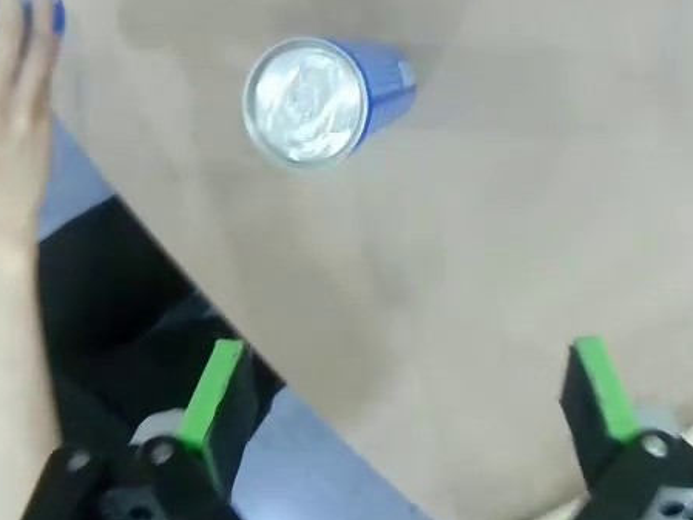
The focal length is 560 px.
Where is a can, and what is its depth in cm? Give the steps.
Location: (318, 93)
Edge pixels: (328, 39), (328, 165)
Size in the image = 165 − 39 = 126 px
Real size ≈ 5.0 cm
Depth = focal length × real size ÷ size in the image = 560 × 5.0 ÷ 126 = 22.2 cm
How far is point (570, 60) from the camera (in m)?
0.307
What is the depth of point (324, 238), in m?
0.369
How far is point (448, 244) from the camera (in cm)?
35.1
